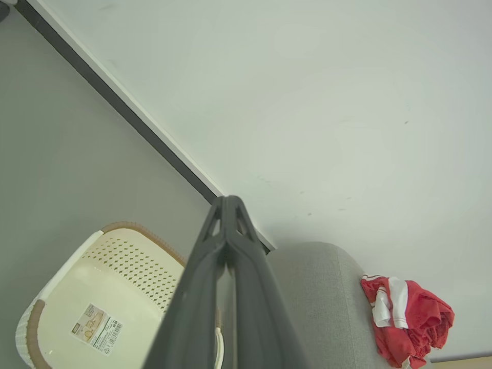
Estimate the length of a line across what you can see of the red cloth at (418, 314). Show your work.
Real span ≈ 17.1 cm
Endpoints: (373, 326), (449, 307)
Span in the image = sqrt((449 - 373)^2 + (326 - 307)^2) = 78 px
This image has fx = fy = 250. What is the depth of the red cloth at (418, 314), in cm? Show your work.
Depth = focal length * real span / span in the image = 250 * 17.1 / 78 = 54.8 cm
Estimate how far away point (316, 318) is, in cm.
55.7
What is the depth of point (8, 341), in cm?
34.5
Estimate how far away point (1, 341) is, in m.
0.339
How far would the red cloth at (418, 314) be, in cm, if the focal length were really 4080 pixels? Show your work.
Depth = focal length * real span / span in the image = 4080 * 17.1 / 78 = 894.5 cm
